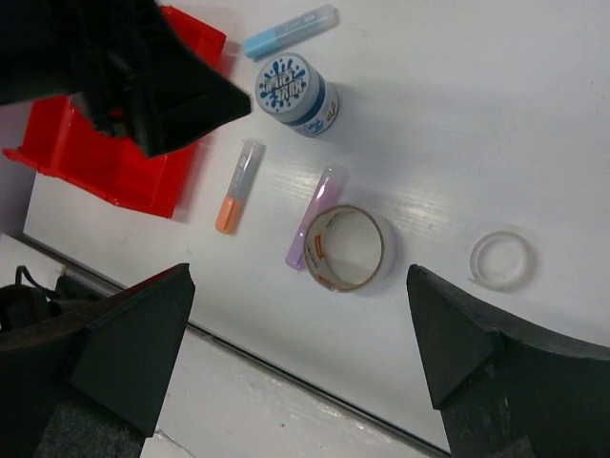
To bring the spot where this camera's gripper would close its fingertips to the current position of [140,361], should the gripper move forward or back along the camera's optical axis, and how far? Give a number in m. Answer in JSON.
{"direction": "back", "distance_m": 0.043}

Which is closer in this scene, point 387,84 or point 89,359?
point 89,359

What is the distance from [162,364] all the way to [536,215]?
1.055 feet

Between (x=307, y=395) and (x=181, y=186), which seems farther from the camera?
(x=181, y=186)

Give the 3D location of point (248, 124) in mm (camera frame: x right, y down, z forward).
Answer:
(-81, -126, 465)

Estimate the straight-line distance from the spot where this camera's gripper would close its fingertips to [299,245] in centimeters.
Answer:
25.9

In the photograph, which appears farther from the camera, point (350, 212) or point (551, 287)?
point (350, 212)

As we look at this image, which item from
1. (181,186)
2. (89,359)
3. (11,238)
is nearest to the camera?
(89,359)

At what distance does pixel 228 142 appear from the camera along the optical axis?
1.563ft

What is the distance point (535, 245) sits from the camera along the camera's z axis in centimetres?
32.2

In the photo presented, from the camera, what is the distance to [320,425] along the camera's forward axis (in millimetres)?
391

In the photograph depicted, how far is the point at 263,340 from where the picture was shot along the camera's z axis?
1.423 feet

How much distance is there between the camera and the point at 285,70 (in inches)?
14.36

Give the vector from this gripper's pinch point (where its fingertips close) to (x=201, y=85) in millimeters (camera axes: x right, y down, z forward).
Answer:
(-62, -105, 78)

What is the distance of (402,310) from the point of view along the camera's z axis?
0.37 m

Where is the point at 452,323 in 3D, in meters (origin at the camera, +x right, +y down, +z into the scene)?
(0.038, 0.026, 0.101)

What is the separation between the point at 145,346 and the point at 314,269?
0.27 m

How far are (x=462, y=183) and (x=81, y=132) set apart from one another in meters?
0.49

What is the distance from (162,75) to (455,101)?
27.1 centimetres

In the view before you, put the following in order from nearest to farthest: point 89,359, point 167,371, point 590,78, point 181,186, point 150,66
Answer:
point 89,359
point 167,371
point 150,66
point 590,78
point 181,186

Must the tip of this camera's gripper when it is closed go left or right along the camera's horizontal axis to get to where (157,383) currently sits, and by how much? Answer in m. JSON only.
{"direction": "left", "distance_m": 0.043}

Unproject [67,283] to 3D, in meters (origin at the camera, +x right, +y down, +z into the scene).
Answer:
(-0.387, 0.090, 0.582)

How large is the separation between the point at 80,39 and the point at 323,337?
328 millimetres

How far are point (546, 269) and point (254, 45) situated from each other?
0.39 m

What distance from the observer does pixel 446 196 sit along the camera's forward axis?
357 mm

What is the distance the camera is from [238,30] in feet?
1.58

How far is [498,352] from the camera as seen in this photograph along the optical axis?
0.08 m
